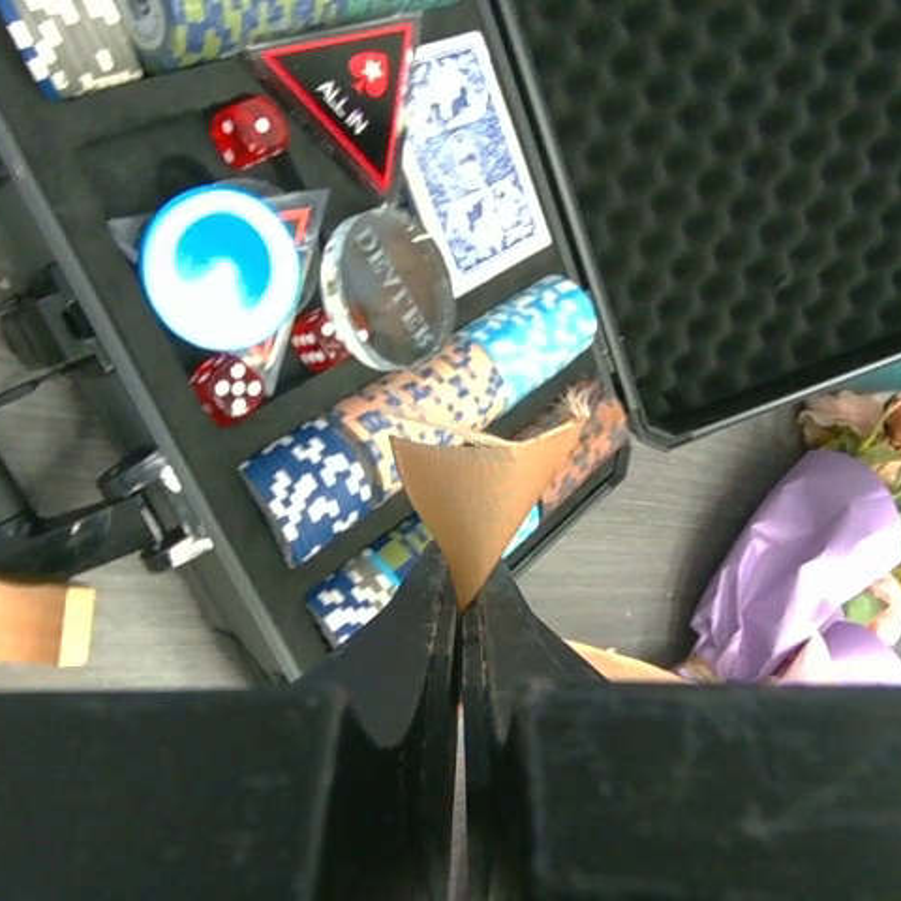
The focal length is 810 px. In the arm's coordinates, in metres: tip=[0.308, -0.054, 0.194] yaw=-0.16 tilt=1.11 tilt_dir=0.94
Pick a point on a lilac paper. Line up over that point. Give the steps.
Lilac paper: pixel (821, 543)
Where the gripper would land: (161, 527)
Error right in the picture ≈ 0.404 m
Error up in the picture ≈ -0.021 m
Picture right, in the arm's axes = (cos(yaw), sin(yaw)) = (cos(-0.16), sin(-0.16)) = (0.987, -0.159)
Picture up, in the arm's axes = (-sin(yaw), cos(yaw)) = (0.159, 0.987)
Move = error right * picture right + error up * picture up = 0.404 * (0.987, -0.159) + (-0.021) * (0.159, 0.987) = (0.395, -0.085) m
Target = tip + move = (0.308, -0.054) + (0.395, -0.085) = (0.703, -0.139) m
Length of the move = sqrt(0.395^2 + (-0.085)^2) = 0.404 m
Already lined up (within 0.02 m)? 0.404 >= 0.02, so no
